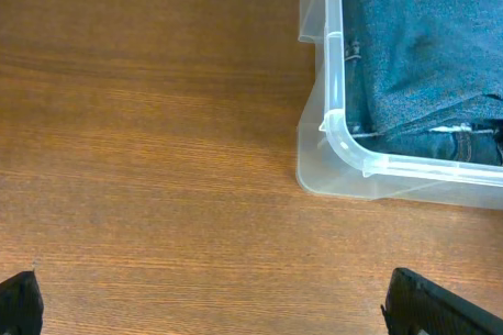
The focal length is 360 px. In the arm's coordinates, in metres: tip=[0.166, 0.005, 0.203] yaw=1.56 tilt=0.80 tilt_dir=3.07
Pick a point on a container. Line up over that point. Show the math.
Container: at (342, 169)
Where the gripper would land: (197, 289)
Offset right in the picture: about 0.081 m
Offset up in the picture: about 0.068 m
Picture right, in the arm's axes = (cos(yaw), sin(yaw)) = (cos(1.56), sin(1.56)) = (0.011, 1.000)
Picture up, in the arm's axes = (-sin(yaw), cos(yaw)) = (-1.000, 0.011)
Move = offset right * picture right + offset up * picture up = 0.081 * (0.011, 1.000) + 0.068 * (-1.000, 0.011) = (-0.067, 0.082) m
Goal = tip + move = (0.166, 0.005) + (-0.067, 0.082) = (0.099, 0.087) m
Length of the move = sqrt((-0.067)^2 + 0.082^2) = 0.106 m
Lined up before moving (within 0.02 m)? 0.106 >= 0.02, so no
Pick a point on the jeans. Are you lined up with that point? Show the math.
Jeans: at (456, 89)
Where the gripper would land: (197, 289)
Offset right in the picture: about 0.152 m
Offset up in the picture: about 0.117 m
Picture right, in the arm's axes = (cos(yaw), sin(yaw)) = (cos(1.56), sin(1.56)) = (0.011, 1.000)
Picture up, in the arm's axes = (-sin(yaw), cos(yaw)) = (-1.000, 0.011)
Move = offset right * picture right + offset up * picture up = 0.152 * (0.011, 1.000) + 0.117 * (-1.000, 0.011) = (-0.115, 0.153) m
Goal = tip + move = (0.166, 0.005) + (-0.115, 0.153) = (0.051, 0.158) m
Length of the move = sqrt((-0.115)^2 + 0.153^2) = 0.191 m
Lined up (within 0.02 m)? 0.191 >= 0.02, so no
